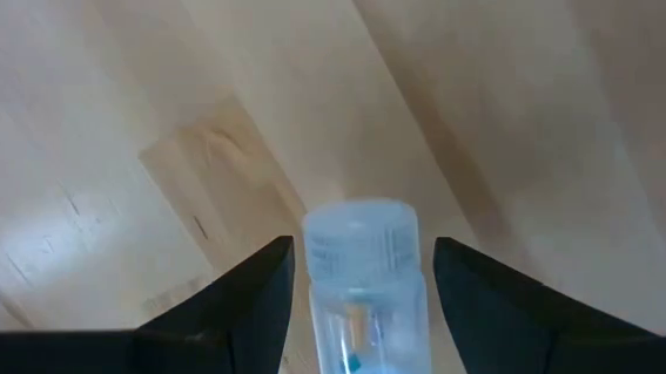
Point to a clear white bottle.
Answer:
[361, 294]

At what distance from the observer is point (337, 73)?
108 millimetres

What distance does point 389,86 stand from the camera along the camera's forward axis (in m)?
0.107

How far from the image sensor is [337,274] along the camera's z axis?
110 mm

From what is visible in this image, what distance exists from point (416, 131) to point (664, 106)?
0.063 metres

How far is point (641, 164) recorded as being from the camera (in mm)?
103

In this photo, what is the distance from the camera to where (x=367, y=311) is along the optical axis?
11.0 cm

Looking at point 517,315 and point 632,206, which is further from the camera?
point 632,206

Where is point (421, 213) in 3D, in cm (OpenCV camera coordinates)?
(2.7, 0.8, 11.8)

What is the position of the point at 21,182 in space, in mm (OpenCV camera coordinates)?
(-116, -2, 139)

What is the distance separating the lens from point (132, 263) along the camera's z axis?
142mm

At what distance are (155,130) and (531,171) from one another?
116mm

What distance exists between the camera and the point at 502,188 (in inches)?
4.37

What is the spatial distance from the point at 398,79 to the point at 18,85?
0.126m

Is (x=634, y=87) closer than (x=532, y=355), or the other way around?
(x=532, y=355)

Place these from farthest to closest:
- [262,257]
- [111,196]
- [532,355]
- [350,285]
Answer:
1. [111,196]
2. [350,285]
3. [262,257]
4. [532,355]

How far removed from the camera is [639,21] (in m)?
0.093

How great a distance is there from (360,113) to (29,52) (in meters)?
0.109
